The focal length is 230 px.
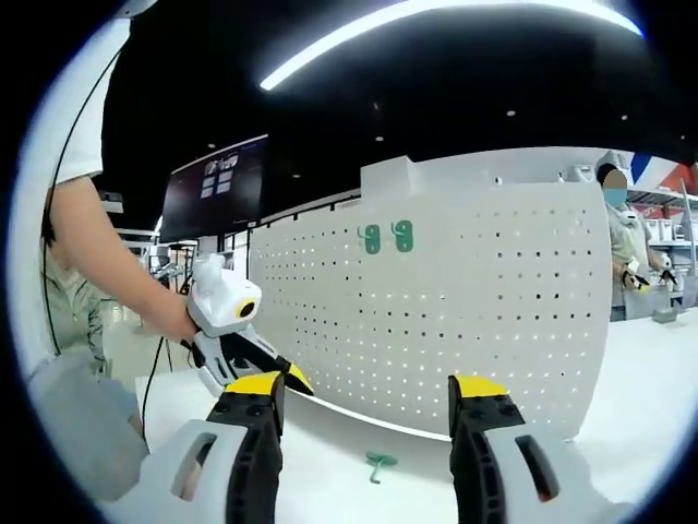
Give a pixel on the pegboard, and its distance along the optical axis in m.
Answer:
(458, 329), 0.276 m

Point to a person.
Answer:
[626, 257]

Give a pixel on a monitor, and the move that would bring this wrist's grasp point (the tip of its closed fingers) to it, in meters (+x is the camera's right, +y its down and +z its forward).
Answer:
(213, 187), offset (-0.574, -0.362, 0.576)

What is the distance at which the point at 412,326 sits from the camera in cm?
31.1

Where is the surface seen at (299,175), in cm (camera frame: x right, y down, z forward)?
(-101.7, -151.2, 345.3)

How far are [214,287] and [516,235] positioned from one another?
13.72 inches

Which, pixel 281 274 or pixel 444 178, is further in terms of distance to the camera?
pixel 444 178

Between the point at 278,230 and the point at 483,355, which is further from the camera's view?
the point at 278,230

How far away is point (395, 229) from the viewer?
0.327m

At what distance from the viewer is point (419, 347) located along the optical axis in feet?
0.999

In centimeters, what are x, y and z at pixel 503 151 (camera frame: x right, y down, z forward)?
(174.6, -144.3, 219.2)

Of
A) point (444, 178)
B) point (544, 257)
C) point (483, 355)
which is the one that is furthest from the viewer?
point (444, 178)

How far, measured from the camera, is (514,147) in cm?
214.5

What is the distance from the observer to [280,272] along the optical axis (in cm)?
46.9

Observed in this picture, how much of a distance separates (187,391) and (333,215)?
1.668 ft

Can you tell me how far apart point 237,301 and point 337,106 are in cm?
271.5

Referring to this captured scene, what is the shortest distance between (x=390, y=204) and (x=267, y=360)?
0.907 ft

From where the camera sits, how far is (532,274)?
225 millimetres

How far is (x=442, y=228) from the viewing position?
0.290 meters

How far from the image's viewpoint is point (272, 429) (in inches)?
2.38
